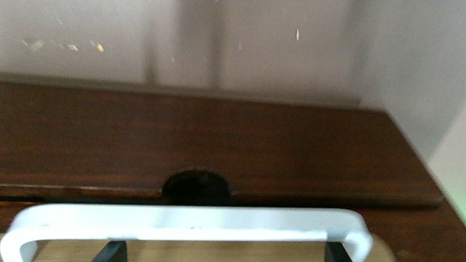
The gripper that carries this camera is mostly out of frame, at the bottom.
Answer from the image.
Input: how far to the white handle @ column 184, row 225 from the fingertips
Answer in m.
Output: 0.034
